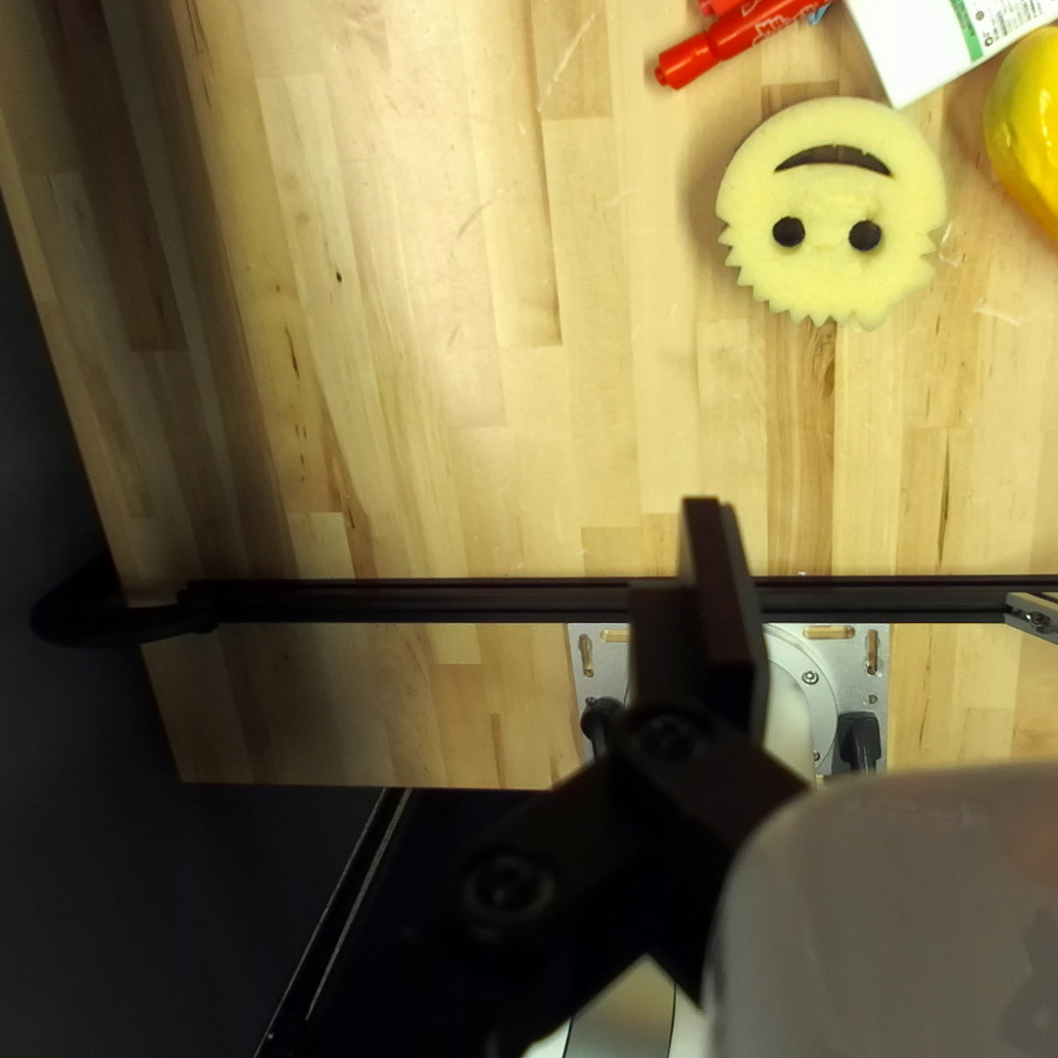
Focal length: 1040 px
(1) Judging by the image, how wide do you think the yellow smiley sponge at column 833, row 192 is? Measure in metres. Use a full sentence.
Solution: A gripper closing on the yellow smiley sponge at column 833, row 192 needs an opening of about 0.10 metres.
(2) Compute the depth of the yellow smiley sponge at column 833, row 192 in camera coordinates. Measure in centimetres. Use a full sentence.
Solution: From where the picture was taken, the yellow smiley sponge at column 833, row 192 is about 47 centimetres away.
